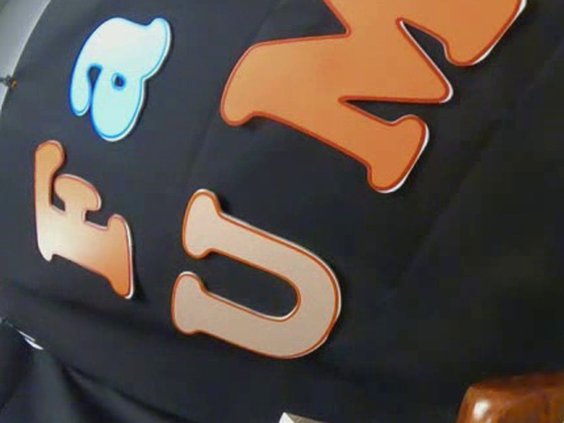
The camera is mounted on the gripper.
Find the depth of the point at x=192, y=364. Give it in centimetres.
Roughly 80.5cm

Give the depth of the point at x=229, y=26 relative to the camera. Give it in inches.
Roughly 22.3in

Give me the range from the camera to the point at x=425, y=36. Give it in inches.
Roughly 19.1in

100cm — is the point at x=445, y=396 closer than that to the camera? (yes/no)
Yes

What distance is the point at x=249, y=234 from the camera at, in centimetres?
Roughly 65.2cm

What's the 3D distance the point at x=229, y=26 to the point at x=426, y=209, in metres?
Roughly 0.434m

